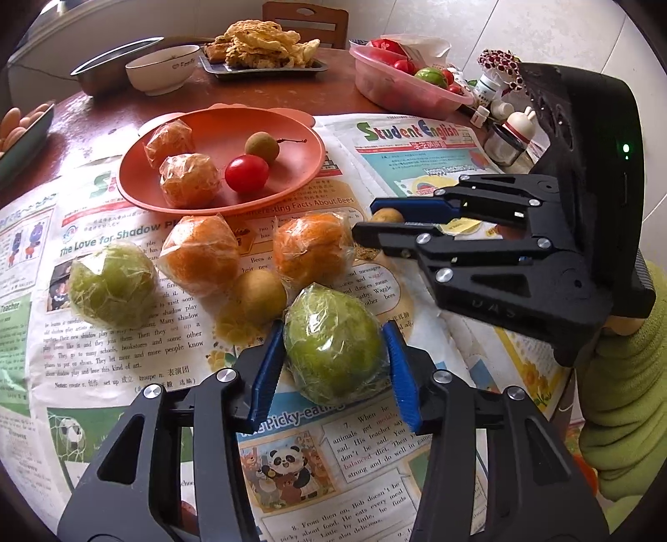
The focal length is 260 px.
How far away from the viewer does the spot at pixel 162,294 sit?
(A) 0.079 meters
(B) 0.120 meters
B
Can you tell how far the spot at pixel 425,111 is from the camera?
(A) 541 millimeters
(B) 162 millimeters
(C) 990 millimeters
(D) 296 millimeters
D
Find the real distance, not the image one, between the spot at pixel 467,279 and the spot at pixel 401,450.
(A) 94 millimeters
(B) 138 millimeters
A
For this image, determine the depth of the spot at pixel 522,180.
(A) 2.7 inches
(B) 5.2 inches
B
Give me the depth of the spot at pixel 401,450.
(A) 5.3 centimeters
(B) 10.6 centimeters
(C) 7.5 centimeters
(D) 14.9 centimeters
B
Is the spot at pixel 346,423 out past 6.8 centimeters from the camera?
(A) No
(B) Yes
B
